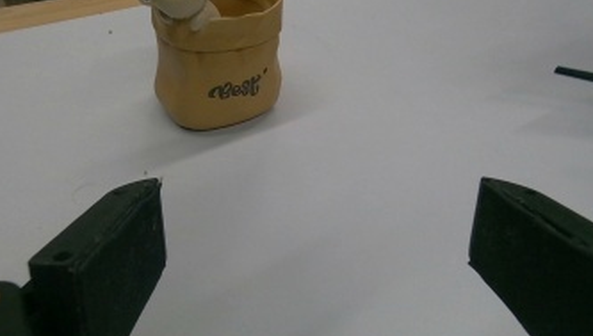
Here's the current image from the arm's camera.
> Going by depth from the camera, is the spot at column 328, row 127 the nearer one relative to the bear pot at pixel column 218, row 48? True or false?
false
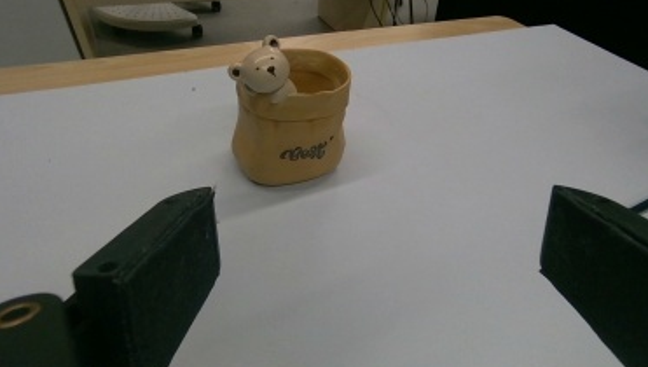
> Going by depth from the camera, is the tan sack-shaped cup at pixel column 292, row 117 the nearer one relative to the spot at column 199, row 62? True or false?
true
